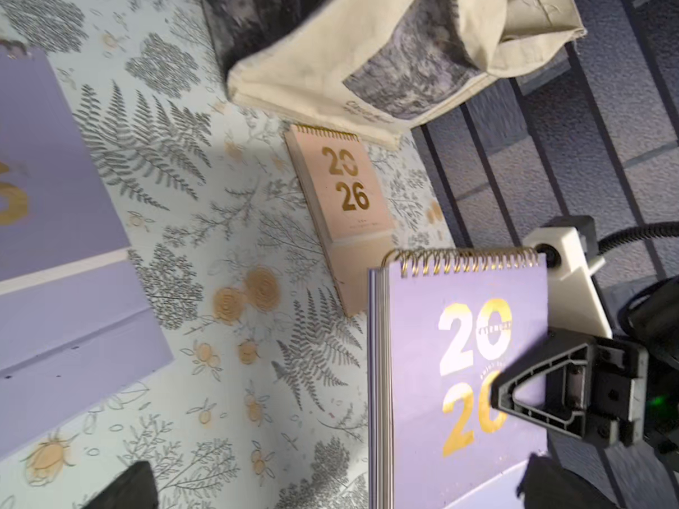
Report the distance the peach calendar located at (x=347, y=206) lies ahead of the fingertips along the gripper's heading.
15.2 inches.
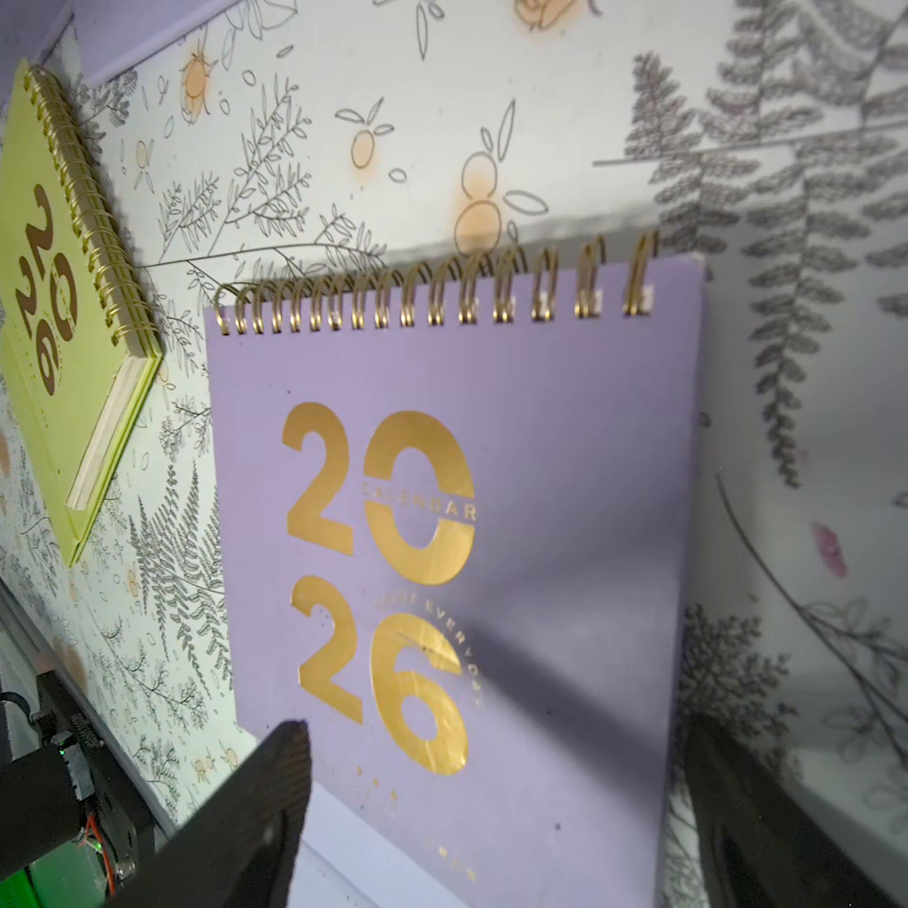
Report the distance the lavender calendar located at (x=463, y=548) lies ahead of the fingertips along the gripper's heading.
1.1 inches.
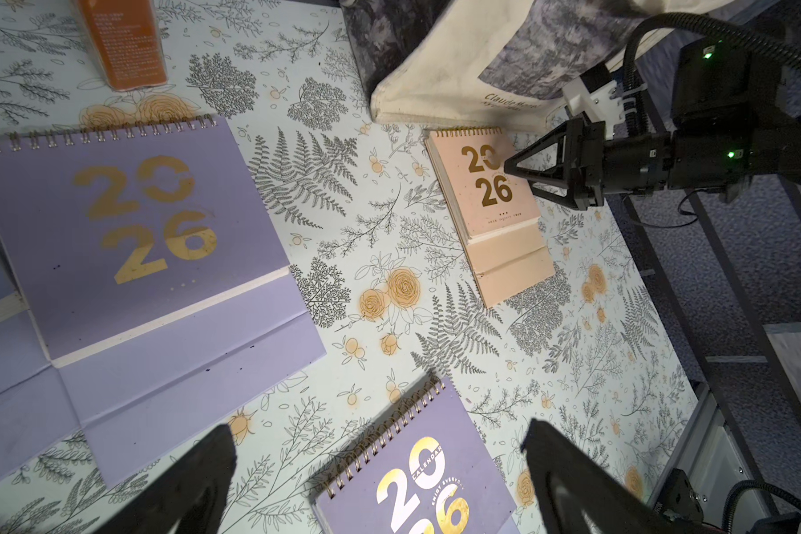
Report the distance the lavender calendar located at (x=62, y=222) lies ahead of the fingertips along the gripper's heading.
4.8 inches.
